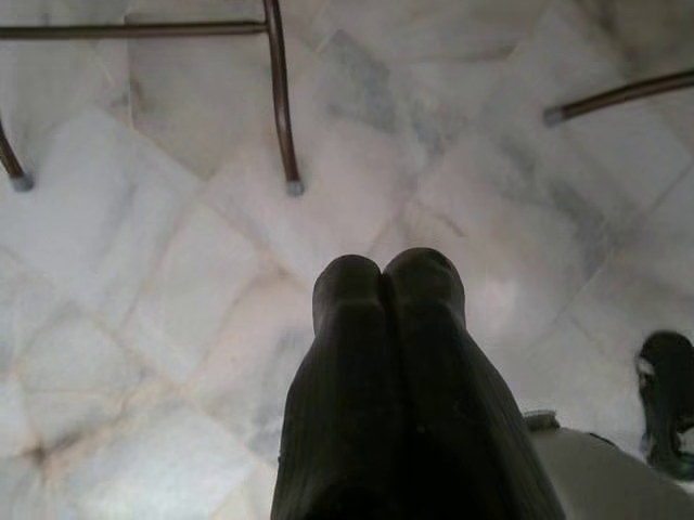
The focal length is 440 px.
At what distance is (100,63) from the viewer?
2.239 feet

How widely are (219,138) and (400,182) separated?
27.7cm

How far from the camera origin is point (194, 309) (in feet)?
2.109

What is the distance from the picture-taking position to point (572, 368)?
58.5 centimetres

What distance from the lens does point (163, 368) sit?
64.1 cm

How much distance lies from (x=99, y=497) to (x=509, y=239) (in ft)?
2.235

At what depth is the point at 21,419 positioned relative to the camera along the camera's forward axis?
64.4 cm

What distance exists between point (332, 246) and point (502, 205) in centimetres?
24.4

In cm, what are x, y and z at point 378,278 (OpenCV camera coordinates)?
(0.6, 0.4, 8.9)

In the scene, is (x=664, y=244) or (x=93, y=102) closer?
(x=664, y=244)

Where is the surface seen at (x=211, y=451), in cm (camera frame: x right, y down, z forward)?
(-19.5, 27.0, 61.8)

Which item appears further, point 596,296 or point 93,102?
point 93,102

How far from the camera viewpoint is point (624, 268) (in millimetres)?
597

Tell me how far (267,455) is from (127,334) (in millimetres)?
270

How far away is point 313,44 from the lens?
65.3cm

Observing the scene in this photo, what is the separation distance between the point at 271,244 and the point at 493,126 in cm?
35.7

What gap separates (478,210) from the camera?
2.001 feet

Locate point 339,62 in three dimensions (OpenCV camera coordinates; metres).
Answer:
(-0.016, -0.291, 0.650)

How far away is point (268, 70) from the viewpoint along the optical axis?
65.7 centimetres

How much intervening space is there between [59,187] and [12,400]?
32.2 cm
